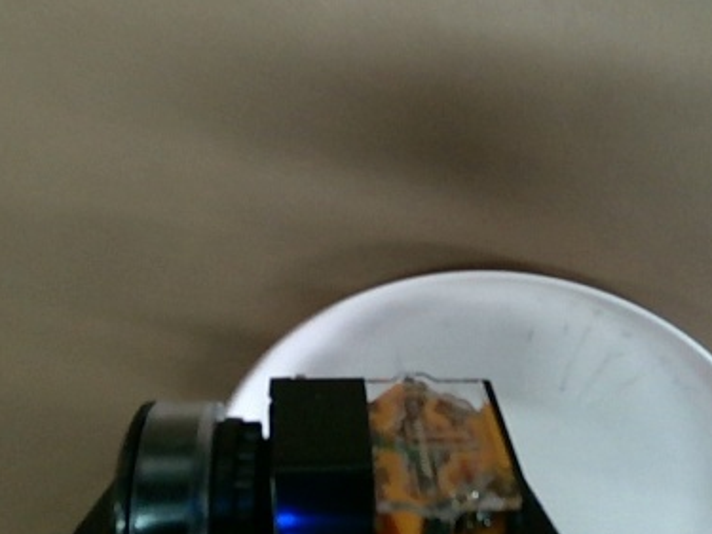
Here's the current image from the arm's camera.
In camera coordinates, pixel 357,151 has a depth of 219 millimetres.
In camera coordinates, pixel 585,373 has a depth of 226 millimetres.
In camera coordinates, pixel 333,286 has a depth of 235 millimetres.
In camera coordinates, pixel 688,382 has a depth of 217 millimetres.
